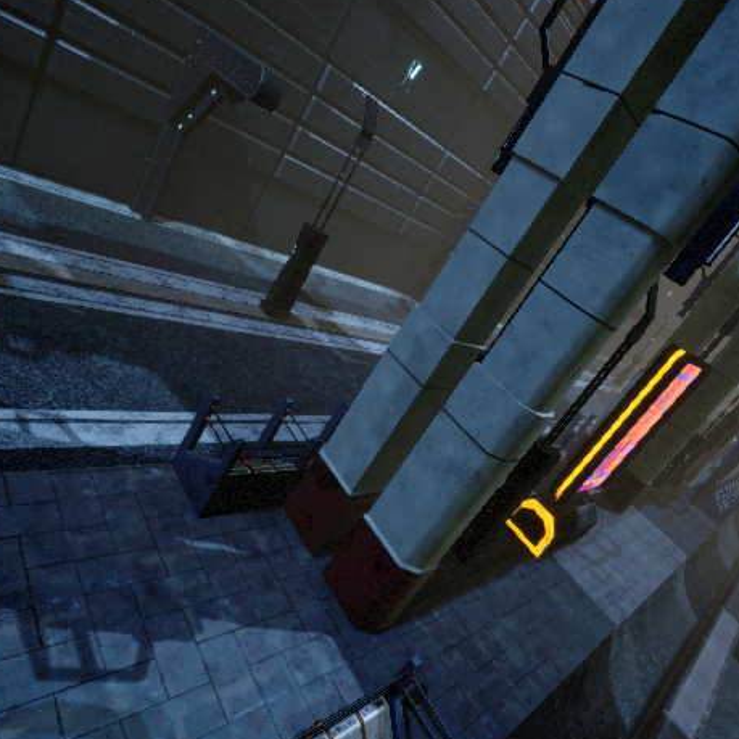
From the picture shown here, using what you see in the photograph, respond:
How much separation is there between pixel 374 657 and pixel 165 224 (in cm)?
1267

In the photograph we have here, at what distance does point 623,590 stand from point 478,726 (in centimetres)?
626

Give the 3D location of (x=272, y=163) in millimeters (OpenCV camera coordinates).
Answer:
(-2842, -6246, 15839)

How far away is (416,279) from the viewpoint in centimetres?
2311

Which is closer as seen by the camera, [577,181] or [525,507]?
[577,181]

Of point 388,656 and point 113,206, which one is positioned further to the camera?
point 113,206

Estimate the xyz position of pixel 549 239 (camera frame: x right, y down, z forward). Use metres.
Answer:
(2.07, -1.49, 5.68)

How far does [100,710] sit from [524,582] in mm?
6940

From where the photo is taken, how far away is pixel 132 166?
1411 centimetres

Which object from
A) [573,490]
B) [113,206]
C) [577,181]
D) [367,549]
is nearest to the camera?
[577,181]

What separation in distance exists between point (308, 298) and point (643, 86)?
11951mm

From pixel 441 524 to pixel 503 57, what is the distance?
18086 mm

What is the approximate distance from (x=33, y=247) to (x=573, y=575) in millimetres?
12371

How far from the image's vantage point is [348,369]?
13054 millimetres

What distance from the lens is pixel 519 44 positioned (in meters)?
17.8

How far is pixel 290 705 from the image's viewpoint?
5.39 m

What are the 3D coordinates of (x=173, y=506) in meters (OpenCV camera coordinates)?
(-2.44, 1.72, 6.80)

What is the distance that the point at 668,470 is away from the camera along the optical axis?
18.2 metres

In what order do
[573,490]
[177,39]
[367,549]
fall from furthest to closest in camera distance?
[177,39] → [573,490] → [367,549]

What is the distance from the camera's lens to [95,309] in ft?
31.5

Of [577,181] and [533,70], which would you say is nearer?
[577,181]

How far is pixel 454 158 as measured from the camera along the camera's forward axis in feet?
64.2

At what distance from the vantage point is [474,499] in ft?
18.6
